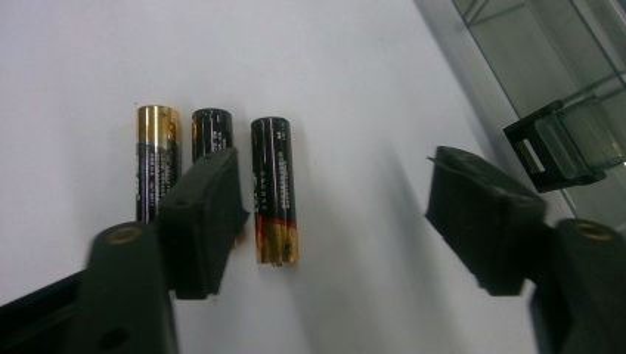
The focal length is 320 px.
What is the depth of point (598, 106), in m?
0.088
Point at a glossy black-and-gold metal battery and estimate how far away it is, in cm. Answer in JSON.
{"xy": [272, 170], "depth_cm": 10.8}
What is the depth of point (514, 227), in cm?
7.0
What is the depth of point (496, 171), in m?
0.082
